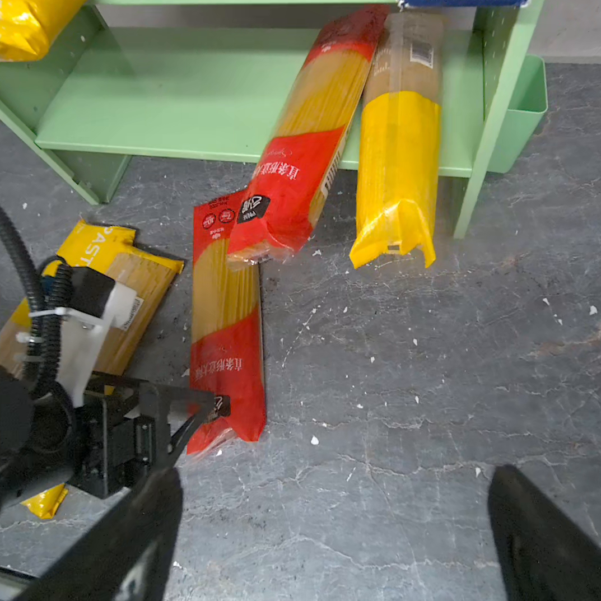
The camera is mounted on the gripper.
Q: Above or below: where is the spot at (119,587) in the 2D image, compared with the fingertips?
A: Below.
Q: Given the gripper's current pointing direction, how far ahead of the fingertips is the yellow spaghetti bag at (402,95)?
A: ~31.2 cm.
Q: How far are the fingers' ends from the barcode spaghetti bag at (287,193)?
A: ~24.5 cm.
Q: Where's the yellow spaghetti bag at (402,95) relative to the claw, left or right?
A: Right.
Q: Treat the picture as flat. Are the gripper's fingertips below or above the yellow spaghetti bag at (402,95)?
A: Below.
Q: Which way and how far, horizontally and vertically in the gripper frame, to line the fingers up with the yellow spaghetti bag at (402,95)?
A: Right 5.4 cm; up 6.4 cm.
